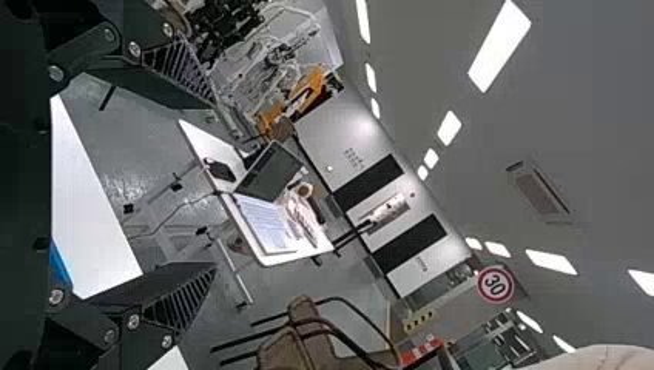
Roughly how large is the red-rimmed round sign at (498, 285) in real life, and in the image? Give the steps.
True size ≈ 47.0 cm
Opposite edges: (477, 285), (514, 285)
Size in the image = 514 - 477 = 37 px
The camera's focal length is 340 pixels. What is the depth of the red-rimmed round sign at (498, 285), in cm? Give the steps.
Distance = focal length * true size / size in the image = 340 * 47.0 / 37 = 431.9 cm
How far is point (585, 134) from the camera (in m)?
2.63
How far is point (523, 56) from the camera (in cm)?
272.2
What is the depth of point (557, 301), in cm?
556.3
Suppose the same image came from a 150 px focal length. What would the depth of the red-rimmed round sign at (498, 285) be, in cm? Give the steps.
Distance = focal length * true size / size in the image = 150 * 47.0 / 37 = 190.5 cm
